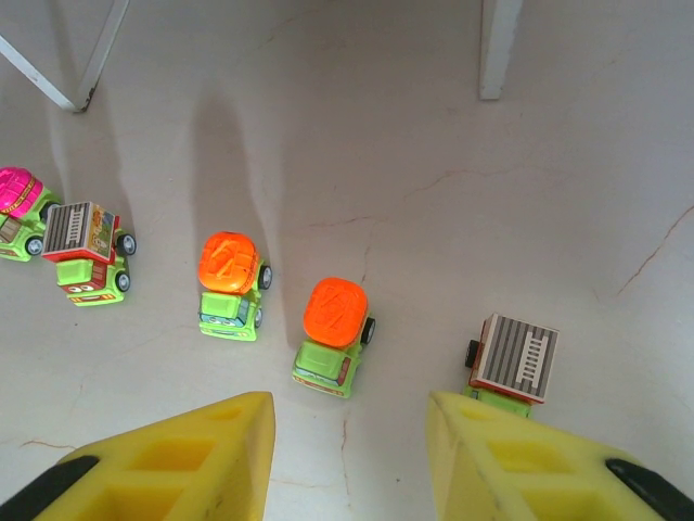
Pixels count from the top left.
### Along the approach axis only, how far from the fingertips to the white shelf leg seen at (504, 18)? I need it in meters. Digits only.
0.158

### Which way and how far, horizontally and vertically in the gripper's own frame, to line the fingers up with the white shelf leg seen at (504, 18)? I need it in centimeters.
7.1 right; 8.4 up

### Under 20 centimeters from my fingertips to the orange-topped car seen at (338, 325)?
Yep

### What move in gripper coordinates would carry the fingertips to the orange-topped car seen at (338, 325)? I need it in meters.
0.005 left; 0.034 down; 0.082 forward

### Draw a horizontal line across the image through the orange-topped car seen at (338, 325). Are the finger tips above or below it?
Below

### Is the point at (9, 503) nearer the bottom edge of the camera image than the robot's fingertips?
Yep

